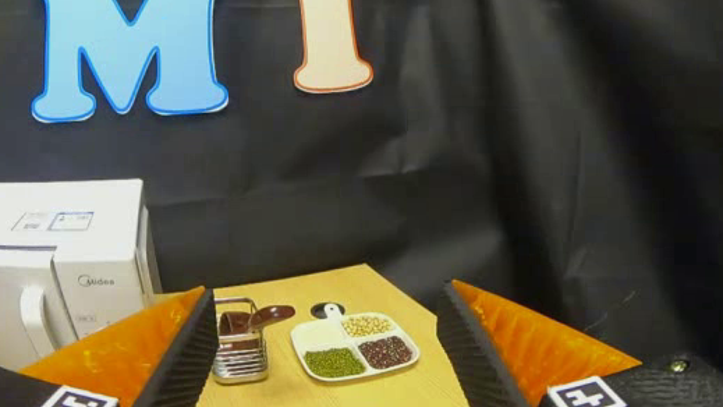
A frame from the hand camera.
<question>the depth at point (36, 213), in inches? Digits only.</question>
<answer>16.8</answer>
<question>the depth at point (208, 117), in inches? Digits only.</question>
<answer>28.6</answer>
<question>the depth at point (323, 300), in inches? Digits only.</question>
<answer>28.8</answer>
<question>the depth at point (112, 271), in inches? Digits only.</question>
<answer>14.2</answer>
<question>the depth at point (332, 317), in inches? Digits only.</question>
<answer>25.6</answer>
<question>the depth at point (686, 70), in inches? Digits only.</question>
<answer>23.9</answer>
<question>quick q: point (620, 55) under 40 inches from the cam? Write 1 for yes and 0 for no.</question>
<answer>1</answer>
